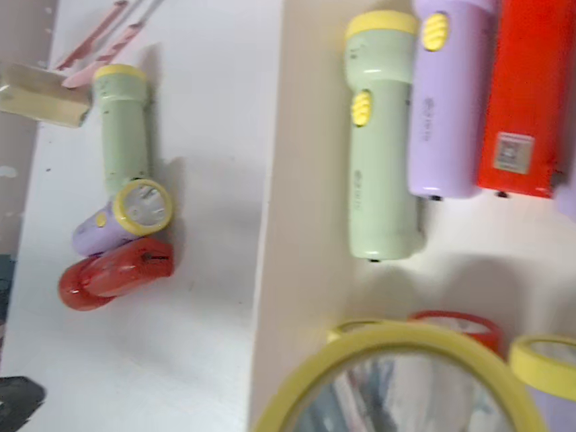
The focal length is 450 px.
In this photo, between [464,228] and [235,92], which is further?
[235,92]

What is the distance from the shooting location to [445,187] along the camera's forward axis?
0.656 feet

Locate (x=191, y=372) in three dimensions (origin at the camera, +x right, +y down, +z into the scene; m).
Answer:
(-0.070, 0.116, 0.401)

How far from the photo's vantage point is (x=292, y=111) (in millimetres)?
233

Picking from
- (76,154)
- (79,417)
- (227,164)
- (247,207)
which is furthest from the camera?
(76,154)

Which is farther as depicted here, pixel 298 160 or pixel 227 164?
pixel 227 164

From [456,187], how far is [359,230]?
5.5 cm

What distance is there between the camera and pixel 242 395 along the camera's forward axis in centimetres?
35.1

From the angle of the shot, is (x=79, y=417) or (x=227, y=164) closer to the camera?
(x=227, y=164)

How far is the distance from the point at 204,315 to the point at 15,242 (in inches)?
20.62

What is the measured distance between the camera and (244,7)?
0.401 meters

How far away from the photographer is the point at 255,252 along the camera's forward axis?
356mm

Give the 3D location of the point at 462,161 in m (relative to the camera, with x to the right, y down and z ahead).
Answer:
(0.080, -0.023, 0.195)

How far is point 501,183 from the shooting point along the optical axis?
0.182m

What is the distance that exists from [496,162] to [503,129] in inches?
0.55

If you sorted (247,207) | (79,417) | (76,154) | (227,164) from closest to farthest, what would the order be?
(247,207) < (227,164) < (79,417) < (76,154)

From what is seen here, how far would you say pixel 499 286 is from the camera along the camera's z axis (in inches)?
8.11

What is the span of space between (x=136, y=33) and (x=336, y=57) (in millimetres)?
361

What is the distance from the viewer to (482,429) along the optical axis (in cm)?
6.8

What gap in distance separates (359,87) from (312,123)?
31mm

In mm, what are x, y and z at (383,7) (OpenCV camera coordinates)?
(55, -113, 251)

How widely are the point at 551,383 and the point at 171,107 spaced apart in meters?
0.413

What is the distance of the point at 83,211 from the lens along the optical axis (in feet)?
1.960
